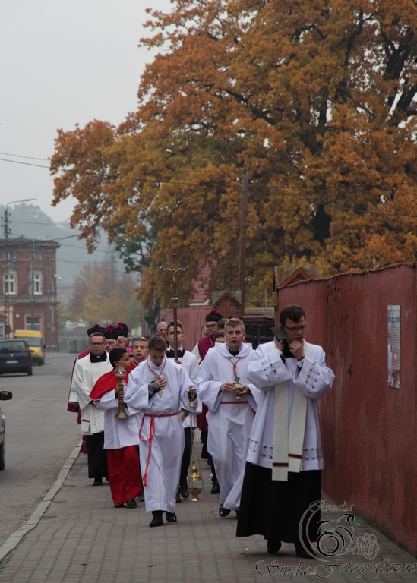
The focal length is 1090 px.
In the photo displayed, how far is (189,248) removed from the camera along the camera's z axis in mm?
34906

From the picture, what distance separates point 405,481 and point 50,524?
3.69 m

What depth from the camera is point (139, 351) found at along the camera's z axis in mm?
11195

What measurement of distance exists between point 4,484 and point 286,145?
22.4 meters

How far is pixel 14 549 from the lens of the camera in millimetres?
8289

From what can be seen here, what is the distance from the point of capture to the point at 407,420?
7391mm

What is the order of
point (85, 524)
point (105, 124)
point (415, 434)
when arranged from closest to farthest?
point (415, 434) → point (85, 524) → point (105, 124)

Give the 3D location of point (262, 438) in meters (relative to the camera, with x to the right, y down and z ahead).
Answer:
(0.37, 1.02, 7.54)

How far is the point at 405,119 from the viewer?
112ft

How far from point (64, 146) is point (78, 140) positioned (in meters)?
0.55

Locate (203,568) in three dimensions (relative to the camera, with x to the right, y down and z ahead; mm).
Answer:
(-35, 1846, 7262)

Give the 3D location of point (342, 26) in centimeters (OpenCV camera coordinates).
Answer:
(408, -810, 3322)

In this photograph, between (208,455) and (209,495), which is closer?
(209,495)

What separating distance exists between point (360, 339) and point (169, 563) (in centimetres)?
267

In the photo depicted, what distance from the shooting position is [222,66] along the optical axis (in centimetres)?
3581

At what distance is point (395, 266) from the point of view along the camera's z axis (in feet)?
25.6

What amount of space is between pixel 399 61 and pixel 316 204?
5.67 meters

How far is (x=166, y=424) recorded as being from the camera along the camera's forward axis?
9.84 metres

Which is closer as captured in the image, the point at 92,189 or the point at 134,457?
the point at 134,457

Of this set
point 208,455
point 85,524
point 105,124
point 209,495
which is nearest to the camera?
point 85,524

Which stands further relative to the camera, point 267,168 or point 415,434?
point 267,168

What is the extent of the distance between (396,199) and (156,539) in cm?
2463

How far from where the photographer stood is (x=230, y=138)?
3447cm
